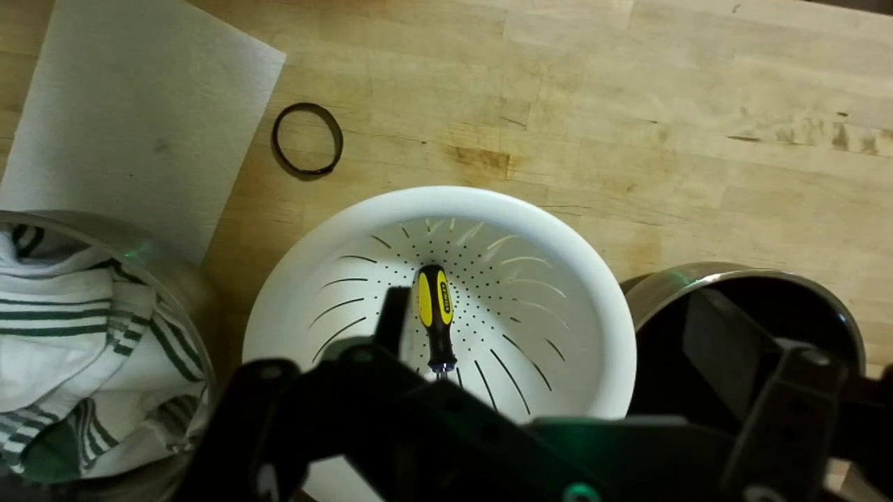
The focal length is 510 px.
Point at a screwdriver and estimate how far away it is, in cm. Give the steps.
Position in the image: (434, 300)
Endpoints: (425, 266), (448, 371)
Size in the image = sqrt((448 - 425)^2 + (371 - 266)^2) = 107 px
Physical size ≈ 9.5 cm
Distance from the camera = focal length * physical size / size in the image = 510 * 9.5 / 107 = 45.3 cm
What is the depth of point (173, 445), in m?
0.402
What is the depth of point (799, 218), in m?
0.476
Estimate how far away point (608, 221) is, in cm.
46.9
